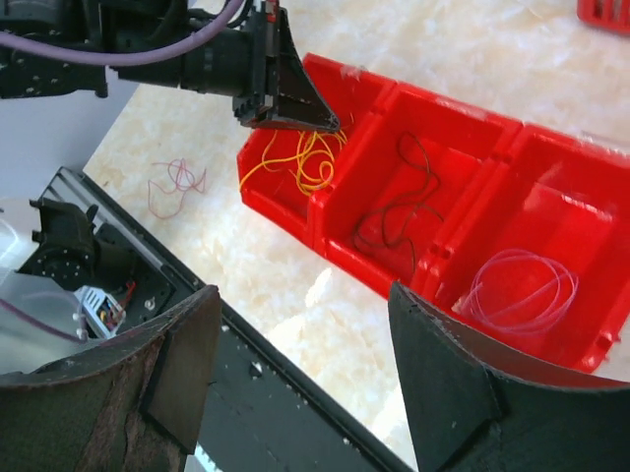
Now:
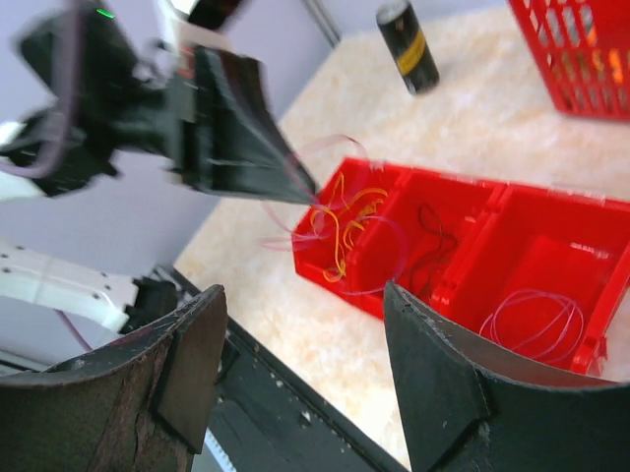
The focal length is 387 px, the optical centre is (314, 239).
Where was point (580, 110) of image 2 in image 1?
[610, 21]
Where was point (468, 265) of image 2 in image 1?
[463, 227]
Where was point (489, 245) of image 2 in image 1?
[489, 202]
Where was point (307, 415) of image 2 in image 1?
[258, 366]
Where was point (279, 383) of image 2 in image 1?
[224, 328]
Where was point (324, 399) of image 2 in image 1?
[276, 349]
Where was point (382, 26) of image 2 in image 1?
out of view
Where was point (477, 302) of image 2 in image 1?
[463, 265]
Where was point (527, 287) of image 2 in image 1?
[514, 245]
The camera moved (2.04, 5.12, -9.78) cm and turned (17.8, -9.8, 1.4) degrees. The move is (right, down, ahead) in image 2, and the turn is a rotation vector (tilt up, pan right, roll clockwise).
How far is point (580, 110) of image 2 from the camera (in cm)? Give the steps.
In image 1: (610, 21)
Lens distortion: small
Corrected for the turn = (610, 21) rotated by (-17.8, 9.8, -1.4) degrees = (678, 132)
Parallax in x = 678 − 580 = 98 px
Pixels from centre = 678 − 314 = 364 px
Depth = (focal length × move right − pixels from centre × move ahead) ÷ parallax = (387 × 2.04 − 364 × (-9.78)) ÷ 98 = (789.48 − (-3559.92)) ÷ 98 = 4349.4 ÷ 98 = 44.4 cm
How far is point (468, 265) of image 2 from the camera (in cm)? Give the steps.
In image 1: (463, 227)
Lens distortion: small
Corrected for the turn = (463, 227) rotated by (-17.8, 9.8, -1.4) degrees = (555, 350)
Parallax in x = 555 − 468 = 87 px
Pixels from centre = 555 − 314 = 241 px
Depth = (focal length × move right − pixels from centre × move ahead) ÷ parallax = (387 × 2.04 − 241 × (-9.78)) ÷ 87 = (789.48 − (-2356.98)) ÷ 87 = 3146.46 ÷ 87 = 36.2 cm
